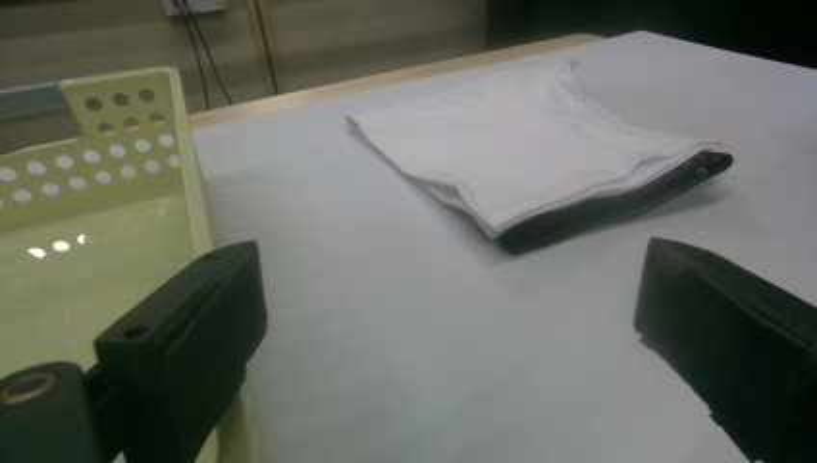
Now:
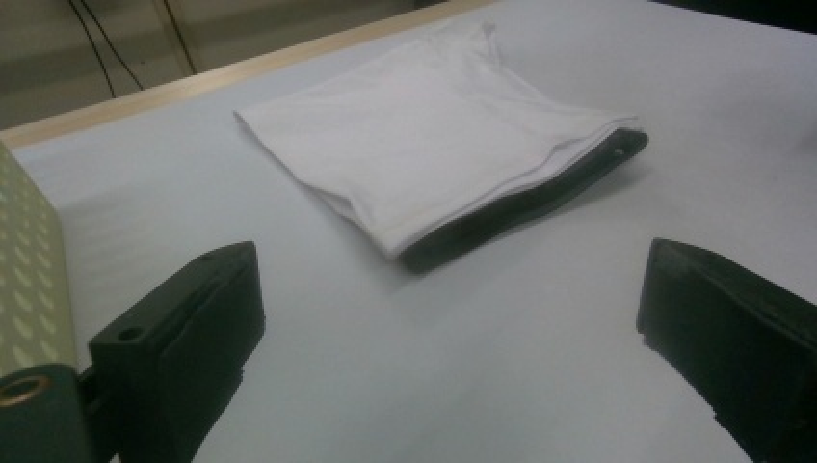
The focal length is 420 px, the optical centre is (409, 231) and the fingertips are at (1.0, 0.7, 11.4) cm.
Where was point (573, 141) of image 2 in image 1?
[658, 158]
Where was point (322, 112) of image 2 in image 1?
[423, 122]
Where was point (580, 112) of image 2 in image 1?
[664, 136]
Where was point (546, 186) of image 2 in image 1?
[632, 194]
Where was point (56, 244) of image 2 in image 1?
[207, 204]
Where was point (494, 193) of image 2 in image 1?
[585, 193]
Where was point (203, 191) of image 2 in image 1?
[319, 176]
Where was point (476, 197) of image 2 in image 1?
[570, 195]
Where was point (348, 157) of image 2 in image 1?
[448, 157]
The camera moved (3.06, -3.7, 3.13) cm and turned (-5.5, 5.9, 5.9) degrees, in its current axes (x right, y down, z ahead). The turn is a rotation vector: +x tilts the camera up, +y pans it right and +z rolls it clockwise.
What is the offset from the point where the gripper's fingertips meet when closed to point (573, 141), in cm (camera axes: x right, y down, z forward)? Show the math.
In image 1: (658, 158)
Lens distortion: small
Corrected for the turn = (658, 158) rotated by (5.5, -5.9, -5.9) degrees = (597, 98)
Parallax in y = 98 - 141 = -43 px
Pixels from centre = 98 - 231 = -133 px
Depth = (focal length · move down - pixels from centre · move ahead) / parallax = (420 · (-3.7) - (-133) · 3.13) / (-43) = (-1554 - (-416.29)) / (-43) = -1137.71 / (-43) = 26.5 cm
Right of the camera = (x - centre x) · depth / focal length = (573 - 409) · 26.5 / 420 = 10.3 cm
Down from the camera = (y - centre y) · depth / focal length = (141 - 231) · 26.5 / 420 = -5.7 cm
From the fingertips = (right, down, depth) - fingertips = (10.3, -5.7, 26.5) - (1.0, 0.7, 11.4) = (9.3, -6.4, 15.1) cm
Would closing now pinch that exact spot? no
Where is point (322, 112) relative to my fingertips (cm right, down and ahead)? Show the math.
In image 1: (423, 122)
Lens distortion: small
Corrected for the turn = (423, 122) rotated by (5.5, -5.9, -5.9) degrees = (366, 79)
Parallax in x = 366 - 322 = 44 px
Pixels from centre = 366 - 409 = -43 px
Depth = (focal length · move right - pixels from centre · move ahead) / parallax = (420 · 3.06 - (-43) · 3.13) / 44 = (1285.2 - (-134.59)) / 44 = 1419.79 / 44 = 32.3 cm
Right of the camera = (x - centre x) · depth / focal length = (322 - 409) · 32.3 / 420 = -6.7 cm
Down from the camera = (y - centre y) · depth / focal length = (112 - 231) · 32.3 / 420 = -9.2 cm
From the fingertips = (right, down, depth) - fingertips = (-6.7, -9.2, 32.3) - (1.0, 0.7, 11.4) = (-7.7, -9.9, 20.9) cm
Would closing now pinch that exact spot? no
